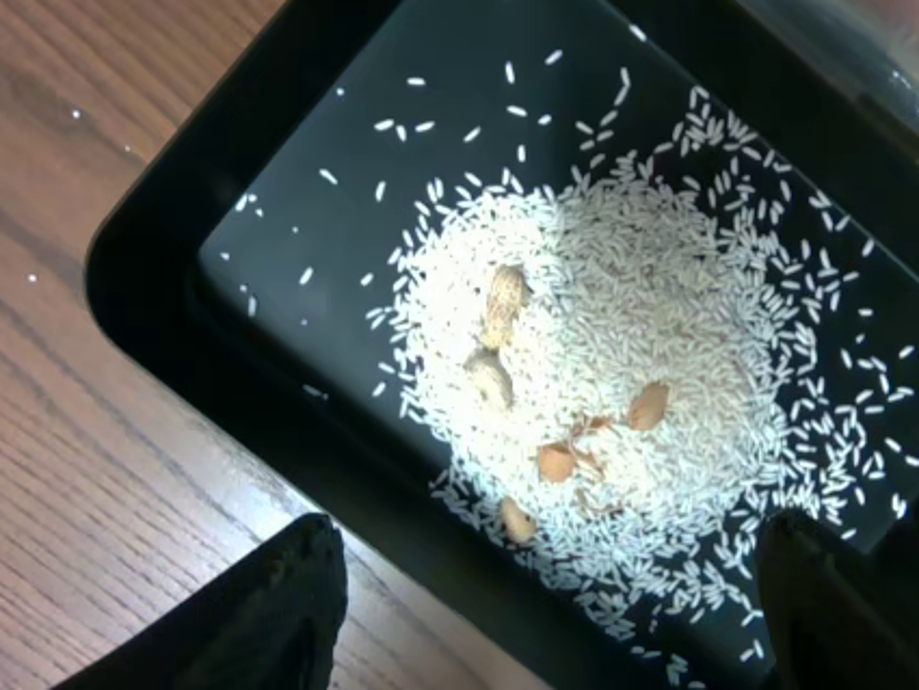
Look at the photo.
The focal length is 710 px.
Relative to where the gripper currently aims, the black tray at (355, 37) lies 62 millimetres left and 49 millimetres up.
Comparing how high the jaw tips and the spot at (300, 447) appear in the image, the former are lower.
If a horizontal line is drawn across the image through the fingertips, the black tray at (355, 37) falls above it.
